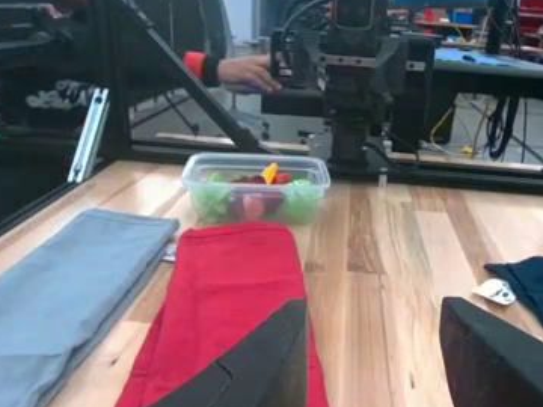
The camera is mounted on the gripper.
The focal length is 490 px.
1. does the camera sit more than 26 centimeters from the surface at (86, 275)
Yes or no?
yes
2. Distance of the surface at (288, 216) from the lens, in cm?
57.6 centimeters
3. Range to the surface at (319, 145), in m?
0.779 meters
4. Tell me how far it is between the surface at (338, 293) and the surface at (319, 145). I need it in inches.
14.8 inches
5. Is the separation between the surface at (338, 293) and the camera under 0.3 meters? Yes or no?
no
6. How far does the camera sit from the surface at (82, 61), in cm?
77.6 centimeters
